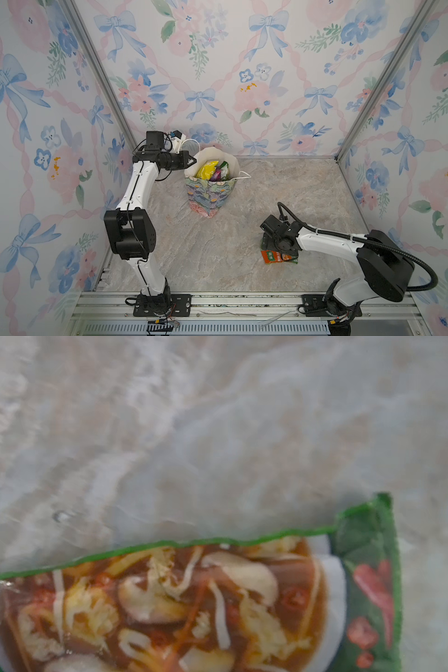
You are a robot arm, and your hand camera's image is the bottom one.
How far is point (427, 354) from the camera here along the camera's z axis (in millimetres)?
102

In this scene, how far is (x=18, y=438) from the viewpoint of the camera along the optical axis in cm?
7.8

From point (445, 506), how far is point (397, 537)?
0.015m

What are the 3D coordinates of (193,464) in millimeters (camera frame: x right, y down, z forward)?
(-10, -10, 90)

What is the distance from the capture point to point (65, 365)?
80mm

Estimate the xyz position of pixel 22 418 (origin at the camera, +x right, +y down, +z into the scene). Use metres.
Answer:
(-0.055, -0.023, 0.078)

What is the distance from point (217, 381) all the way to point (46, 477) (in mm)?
54

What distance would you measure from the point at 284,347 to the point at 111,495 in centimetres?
5.9

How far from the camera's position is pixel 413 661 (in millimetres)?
111

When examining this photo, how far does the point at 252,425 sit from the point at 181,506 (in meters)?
0.028

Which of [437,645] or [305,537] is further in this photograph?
[437,645]

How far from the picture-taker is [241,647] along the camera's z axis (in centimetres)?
8.3

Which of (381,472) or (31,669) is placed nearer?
(31,669)

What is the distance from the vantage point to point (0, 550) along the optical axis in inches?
3.10

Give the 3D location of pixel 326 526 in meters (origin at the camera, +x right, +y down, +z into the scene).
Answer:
(0.028, 0.007, 0.100)

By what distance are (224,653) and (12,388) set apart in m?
0.089

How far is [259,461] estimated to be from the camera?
94mm

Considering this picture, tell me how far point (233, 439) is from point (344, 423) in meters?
0.030

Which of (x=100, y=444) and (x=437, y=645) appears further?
(x=437, y=645)

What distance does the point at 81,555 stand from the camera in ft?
0.277

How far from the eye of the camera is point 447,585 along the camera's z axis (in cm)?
11.1
